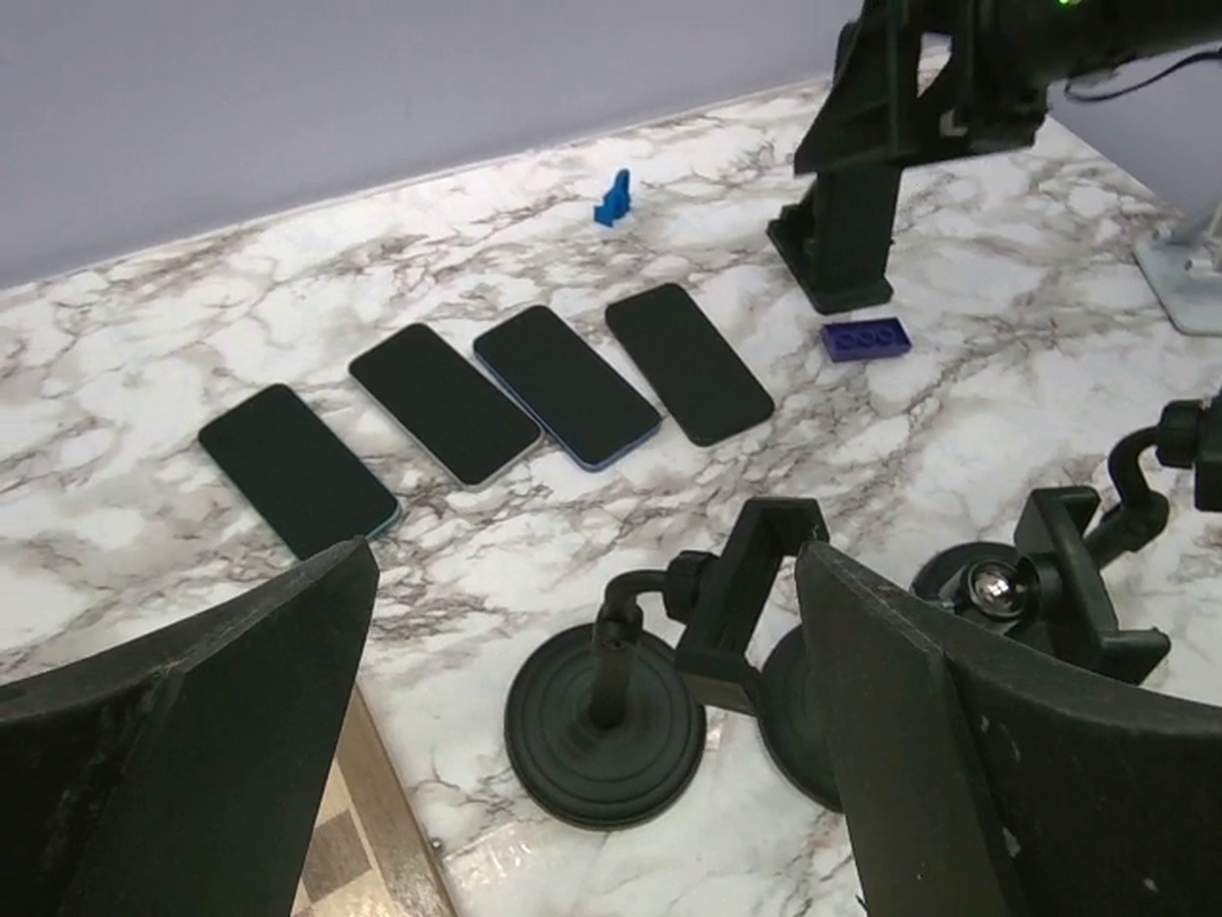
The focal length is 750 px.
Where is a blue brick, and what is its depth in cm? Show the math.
Location: (875, 339)
Edge pixels: (826, 343), (908, 336)
Size in the image = sqrt((908 - 826)^2 + (343 - 336)^2) = 82 px
Actual size: about 6.7 cm
Depth = focal length * actual size / size in the image = 750 * 6.7 / 82 = 61.3 cm
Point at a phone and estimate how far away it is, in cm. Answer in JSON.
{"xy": [701, 381], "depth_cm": 55.5}
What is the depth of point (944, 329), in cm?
60.7
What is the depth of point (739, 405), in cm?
54.4
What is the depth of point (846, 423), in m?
0.549
